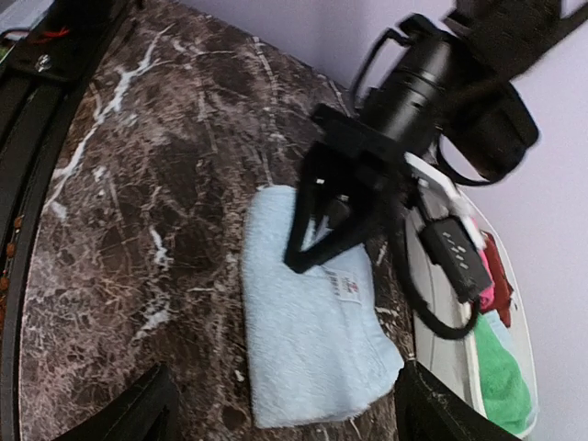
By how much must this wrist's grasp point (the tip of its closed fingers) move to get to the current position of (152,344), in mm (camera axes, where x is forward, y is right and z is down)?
(72, -79, 21)

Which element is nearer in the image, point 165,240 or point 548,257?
point 165,240

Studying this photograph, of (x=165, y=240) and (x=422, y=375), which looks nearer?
(x=422, y=375)

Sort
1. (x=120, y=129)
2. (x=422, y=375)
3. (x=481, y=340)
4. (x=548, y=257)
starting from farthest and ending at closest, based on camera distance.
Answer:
(x=548, y=257) > (x=481, y=340) > (x=120, y=129) > (x=422, y=375)

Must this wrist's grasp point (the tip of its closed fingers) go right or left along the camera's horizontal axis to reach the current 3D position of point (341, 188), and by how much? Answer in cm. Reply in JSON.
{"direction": "right", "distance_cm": 3.5}

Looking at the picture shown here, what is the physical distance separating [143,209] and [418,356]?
29.9 centimetres

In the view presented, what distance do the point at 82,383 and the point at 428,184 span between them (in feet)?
0.747

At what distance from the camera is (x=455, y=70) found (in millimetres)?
177

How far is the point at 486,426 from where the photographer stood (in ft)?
0.170

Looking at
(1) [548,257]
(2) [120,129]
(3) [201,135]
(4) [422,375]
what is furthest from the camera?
(1) [548,257]

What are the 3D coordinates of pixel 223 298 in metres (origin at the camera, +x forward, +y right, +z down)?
(0.210, -0.043, 0.053)

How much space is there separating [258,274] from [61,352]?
133 mm

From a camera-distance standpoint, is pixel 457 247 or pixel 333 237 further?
pixel 333 237

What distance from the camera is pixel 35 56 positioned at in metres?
0.181

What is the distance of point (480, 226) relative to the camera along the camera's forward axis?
474 millimetres

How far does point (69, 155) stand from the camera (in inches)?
7.16

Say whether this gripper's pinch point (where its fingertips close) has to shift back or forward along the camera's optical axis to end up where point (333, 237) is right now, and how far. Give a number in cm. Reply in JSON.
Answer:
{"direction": "forward", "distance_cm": 10.3}

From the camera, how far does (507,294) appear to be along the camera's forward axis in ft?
1.332

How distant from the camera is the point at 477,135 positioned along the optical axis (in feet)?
0.657

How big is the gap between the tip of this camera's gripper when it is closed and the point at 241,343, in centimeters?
11.7

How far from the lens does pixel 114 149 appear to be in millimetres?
208

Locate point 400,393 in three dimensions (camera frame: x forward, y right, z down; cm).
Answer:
(8.7, 3.7, 5.5)

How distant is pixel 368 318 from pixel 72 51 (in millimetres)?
358

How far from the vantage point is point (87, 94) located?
21.1 centimetres

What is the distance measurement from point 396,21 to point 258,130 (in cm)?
39.3

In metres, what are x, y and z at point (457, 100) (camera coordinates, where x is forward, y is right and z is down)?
(0.187, 0.120, -0.084)

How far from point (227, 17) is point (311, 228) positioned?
1.386 feet
